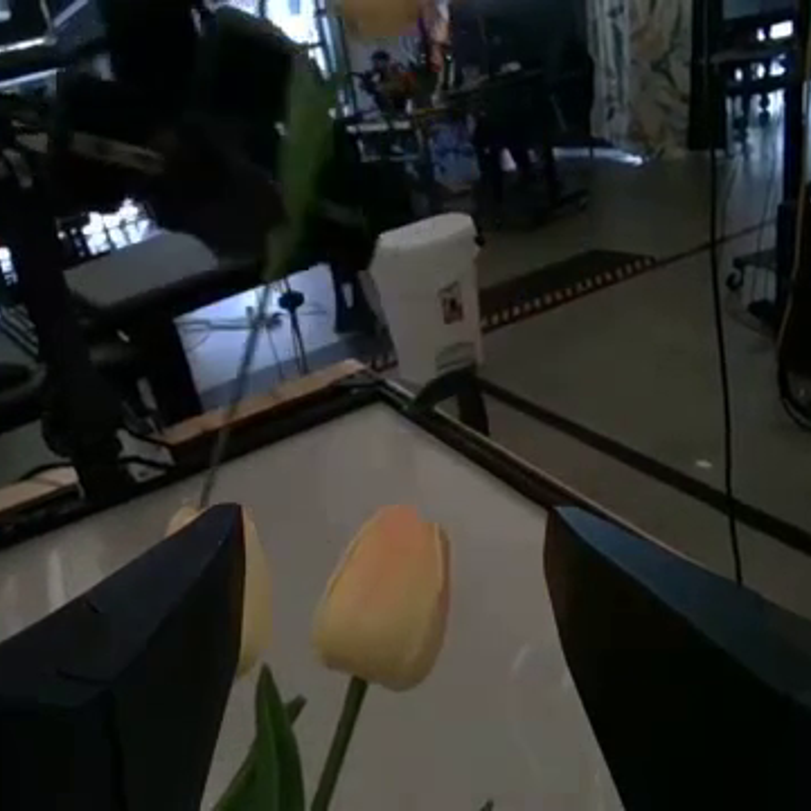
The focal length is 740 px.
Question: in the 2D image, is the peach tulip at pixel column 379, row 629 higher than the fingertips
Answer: No

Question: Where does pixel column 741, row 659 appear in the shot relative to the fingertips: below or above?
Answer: Below

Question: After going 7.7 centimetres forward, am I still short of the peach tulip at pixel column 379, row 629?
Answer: No

